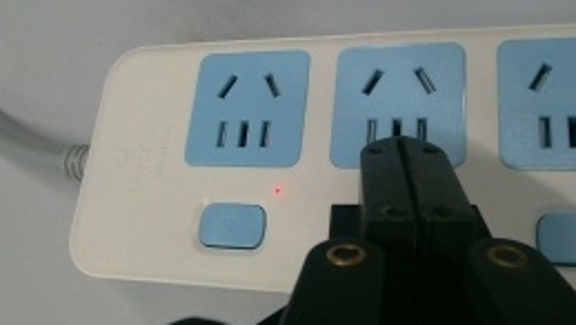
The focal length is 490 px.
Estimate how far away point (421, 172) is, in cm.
8.5
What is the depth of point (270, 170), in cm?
12.7
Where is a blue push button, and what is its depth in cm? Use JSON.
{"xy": [232, 221], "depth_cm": 12.5}
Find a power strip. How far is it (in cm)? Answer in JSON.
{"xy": [570, 112], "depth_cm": 11.4}
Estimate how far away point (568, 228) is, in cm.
10.6
